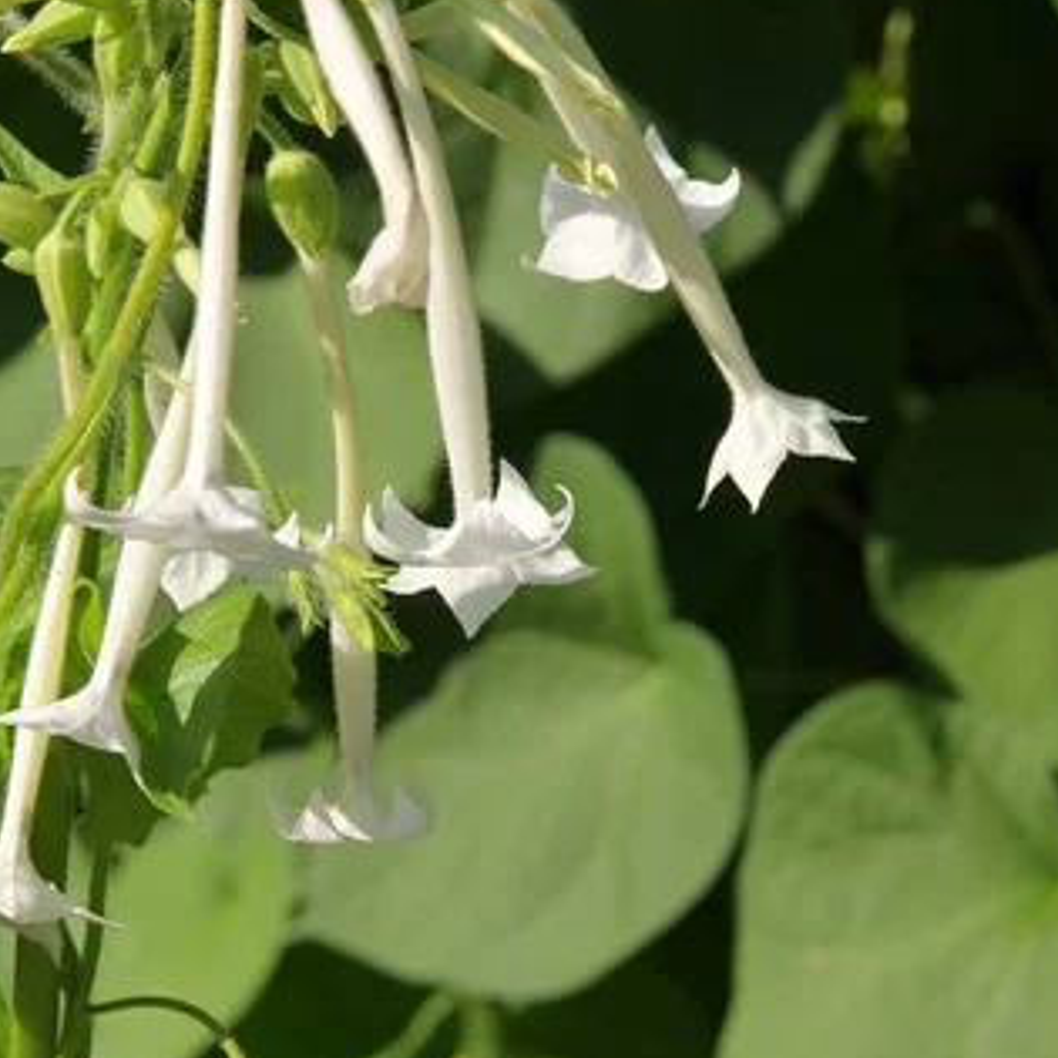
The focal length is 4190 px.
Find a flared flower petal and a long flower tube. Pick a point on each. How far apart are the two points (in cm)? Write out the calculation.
Flared flower petal: pixel (478, 549), depth ~ 45.6 cm
Long flower tube: pixel (461, 411), depth ~ 47.2 cm
Gap across the image ~ 1.5 cm
Depth gap = 47.2 - 45.6 = 1.6 cm
Straight-line distance = sqrt(gap across the image**2 + depth gap**2) = sqrt(1.5**2 + 1.6**2) = 2.2 cm
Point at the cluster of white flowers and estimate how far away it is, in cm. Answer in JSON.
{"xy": [394, 277], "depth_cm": 43.7}
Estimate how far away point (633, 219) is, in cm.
47.9
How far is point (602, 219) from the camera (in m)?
0.481
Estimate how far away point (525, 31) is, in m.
0.466
